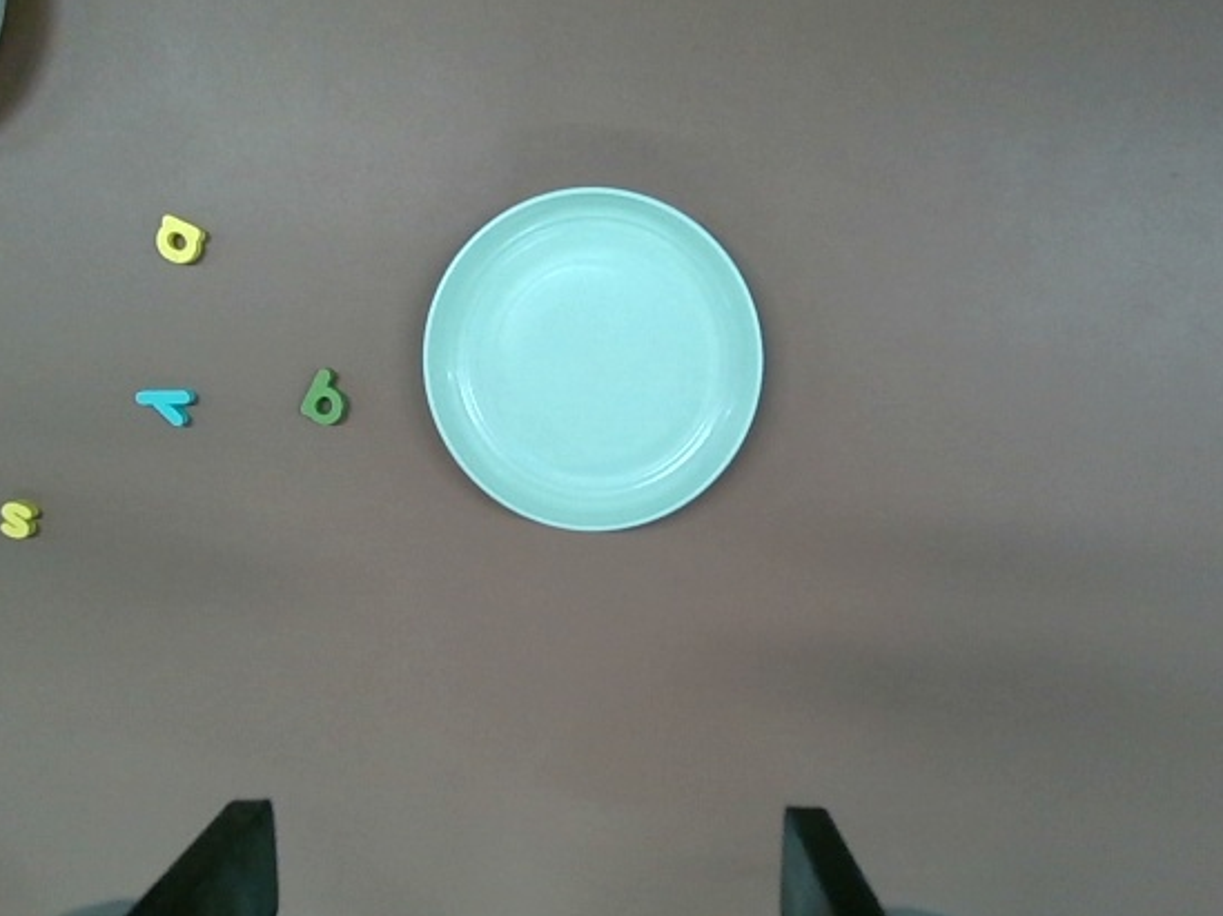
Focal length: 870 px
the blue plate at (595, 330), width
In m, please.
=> Roughly 0.197 m
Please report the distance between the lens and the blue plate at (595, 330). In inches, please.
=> Roughly 20.4 in
